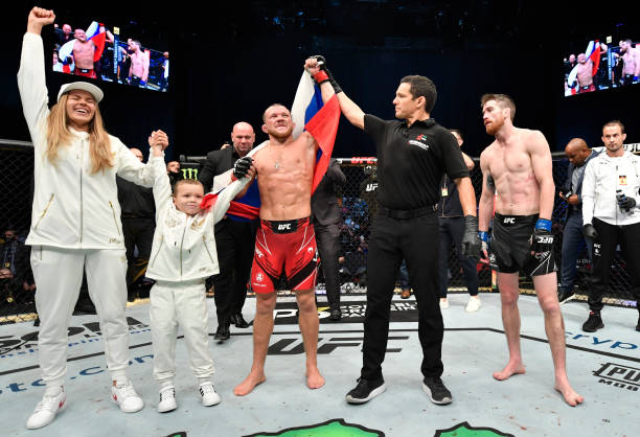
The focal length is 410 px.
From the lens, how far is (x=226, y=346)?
10.8ft

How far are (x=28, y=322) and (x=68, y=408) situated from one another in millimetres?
2360

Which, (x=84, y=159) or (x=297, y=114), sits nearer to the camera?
(x=84, y=159)

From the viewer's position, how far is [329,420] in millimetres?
2092

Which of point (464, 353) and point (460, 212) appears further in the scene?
point (460, 212)

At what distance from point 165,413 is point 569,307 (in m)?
4.21

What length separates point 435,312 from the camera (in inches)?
92.8

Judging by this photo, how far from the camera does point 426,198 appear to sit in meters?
2.37

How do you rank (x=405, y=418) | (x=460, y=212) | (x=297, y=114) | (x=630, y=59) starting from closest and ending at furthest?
(x=405, y=418)
(x=297, y=114)
(x=460, y=212)
(x=630, y=59)

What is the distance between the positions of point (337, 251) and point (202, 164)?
1.69 meters

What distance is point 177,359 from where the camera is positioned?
2986 mm

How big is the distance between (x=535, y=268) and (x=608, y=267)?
1.87 meters

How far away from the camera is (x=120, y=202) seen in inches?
183

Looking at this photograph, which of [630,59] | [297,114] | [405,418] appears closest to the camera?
[405,418]

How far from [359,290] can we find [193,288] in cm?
340

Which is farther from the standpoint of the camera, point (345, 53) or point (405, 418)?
point (345, 53)

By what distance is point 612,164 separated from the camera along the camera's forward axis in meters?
3.84

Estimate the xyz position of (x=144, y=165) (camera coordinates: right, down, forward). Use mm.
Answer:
(-1020, -308, 2408)

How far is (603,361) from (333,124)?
2.48 metres

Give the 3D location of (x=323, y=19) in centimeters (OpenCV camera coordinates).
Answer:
(8, -445, 923)

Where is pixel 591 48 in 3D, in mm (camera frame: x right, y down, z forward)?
(5929, -3713, 9031)

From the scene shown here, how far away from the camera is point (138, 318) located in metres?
4.16

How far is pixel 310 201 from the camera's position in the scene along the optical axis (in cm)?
271
